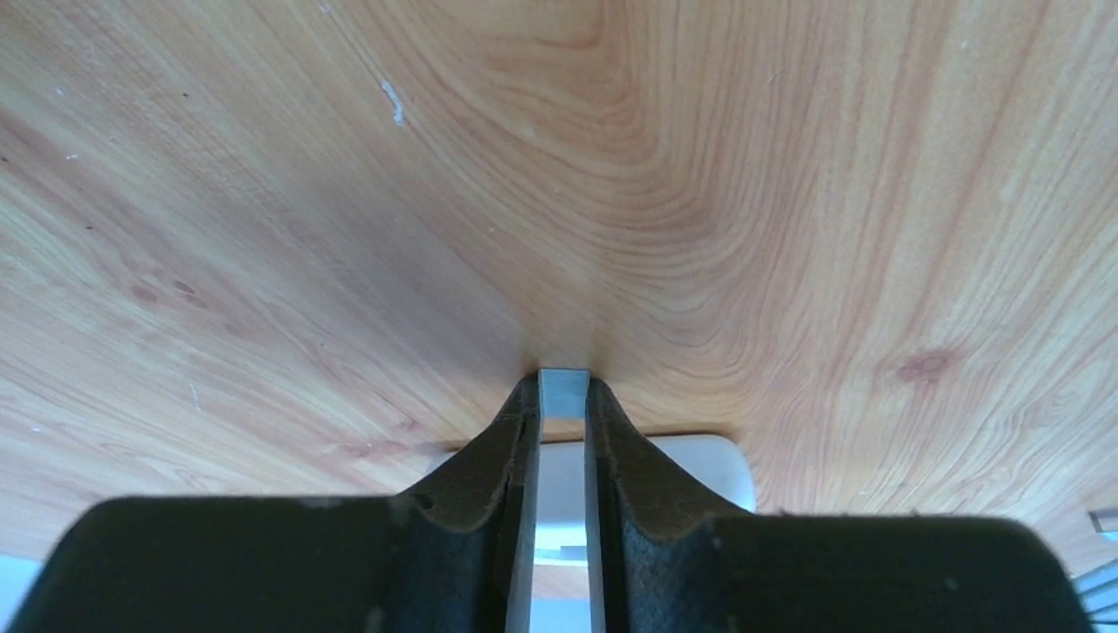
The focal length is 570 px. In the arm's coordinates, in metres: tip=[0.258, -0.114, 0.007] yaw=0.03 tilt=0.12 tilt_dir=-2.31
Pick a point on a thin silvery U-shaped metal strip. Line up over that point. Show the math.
Thin silvery U-shaped metal strip: pixel (562, 389)
Going straight down, the gripper lands at: (564, 386)
Error right in the image ≈ 0.000 m
Error up in the image ≈ 0.003 m
Image right, in the arm's axes = (cos(yaw), sin(yaw)) = (cos(0.03), sin(0.03)) = (1.000, 0.030)
Image up, in the arm's axes = (-sin(yaw), cos(yaw)) = (-0.030, 1.000)
Move = error right × image right + error up × image up = 0.000 × (1.000, 0.030) + 0.003 × (-0.030, 1.000) = (0.000, 0.003) m
Goal = tip + move = (0.258, -0.114) + (0.000, 0.003) = (0.258, -0.111) m
Length of the move = √(0.000² + 0.003²) = 0.003 m
Lined up already (within 0.02 m)? 0.003 < 0.02, so yes
